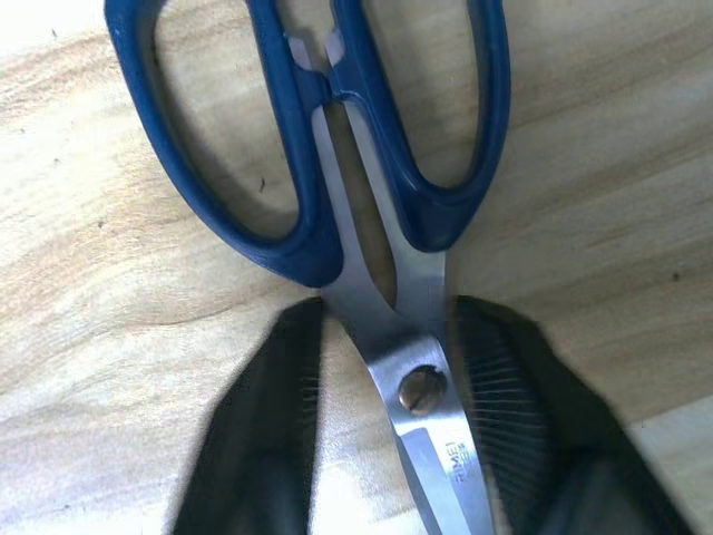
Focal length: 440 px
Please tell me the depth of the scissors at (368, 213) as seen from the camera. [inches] Approximately 3.9 inches.
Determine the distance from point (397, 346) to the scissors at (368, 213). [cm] Approximately 3.1 centimetres.
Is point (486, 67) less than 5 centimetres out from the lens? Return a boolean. False
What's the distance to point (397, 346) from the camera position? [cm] Approximately 10.1 centimetres.
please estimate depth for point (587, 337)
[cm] Approximately 10.8 centimetres.
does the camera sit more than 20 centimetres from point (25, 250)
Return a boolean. False
